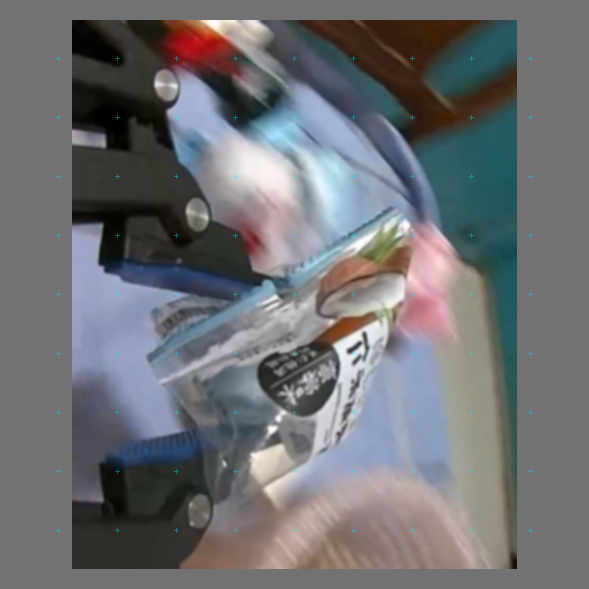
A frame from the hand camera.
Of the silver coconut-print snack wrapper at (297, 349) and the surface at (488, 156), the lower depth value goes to the silver coconut-print snack wrapper at (297, 349).
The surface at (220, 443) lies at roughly 10.2 cm from the camera.
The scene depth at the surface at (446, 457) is 42.5 cm.
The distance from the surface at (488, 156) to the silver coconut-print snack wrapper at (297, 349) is 117.1 cm.
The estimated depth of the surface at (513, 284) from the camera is 168.0 cm.
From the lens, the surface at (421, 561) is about 34.2 cm away.
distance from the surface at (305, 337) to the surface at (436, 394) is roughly 38.8 cm
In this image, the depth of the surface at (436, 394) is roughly 45.2 cm.
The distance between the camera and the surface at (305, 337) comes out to 10.7 cm.
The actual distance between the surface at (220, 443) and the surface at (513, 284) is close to 182.7 cm.
